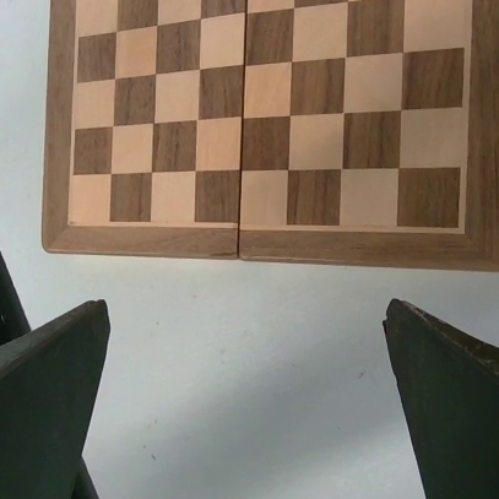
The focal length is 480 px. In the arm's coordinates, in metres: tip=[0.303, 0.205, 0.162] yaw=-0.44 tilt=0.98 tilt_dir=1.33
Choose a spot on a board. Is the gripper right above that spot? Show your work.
Board: pixel (270, 109)
Where the gripper would land: (319, 297)
Error right in the image ~ -0.021 m
Error up in the image ~ 0.106 m
Image right, in the arm's axes = (cos(yaw), sin(yaw)) = (cos(-0.44), sin(-0.44)) = (0.905, -0.426)
Image up, in the arm's axes = (-sin(yaw), cos(yaw)) = (0.426, 0.905)
Move = error right * image right + error up * image up = -0.021 * (0.905, -0.426) + 0.106 * (0.426, 0.905) = (0.026, 0.105) m
New position = tip + move = (0.303, 0.205) + (0.026, 0.105) = (0.329, 0.310) m
Distance to move = sqrt(0.026**2 + 0.105**2) = 0.108 m
Lined up (within 0.02 m)? 0.108 >= 0.02, so no
